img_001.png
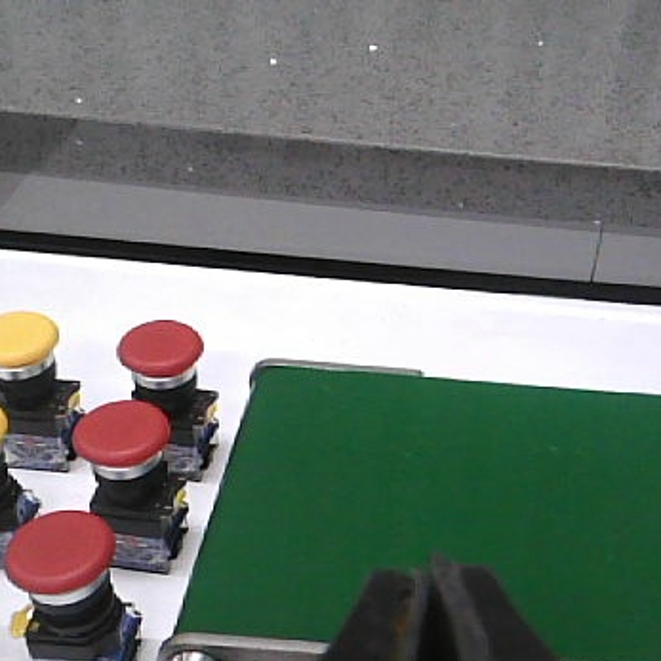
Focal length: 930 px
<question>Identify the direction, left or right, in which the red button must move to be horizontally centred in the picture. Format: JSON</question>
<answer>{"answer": "right"}</answer>
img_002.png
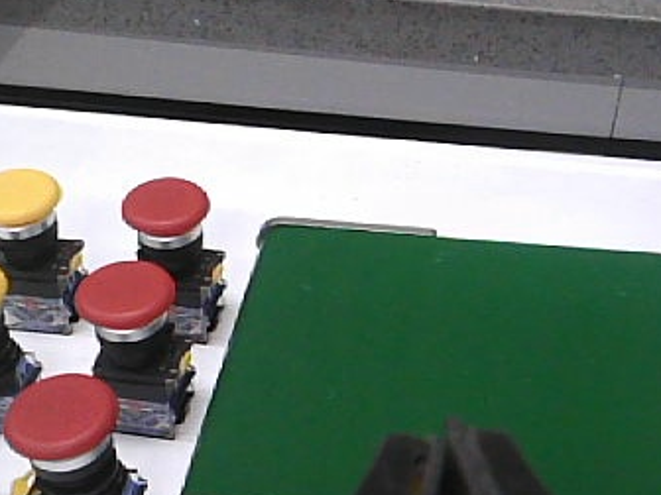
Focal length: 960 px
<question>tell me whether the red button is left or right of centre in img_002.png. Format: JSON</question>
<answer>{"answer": "left"}</answer>
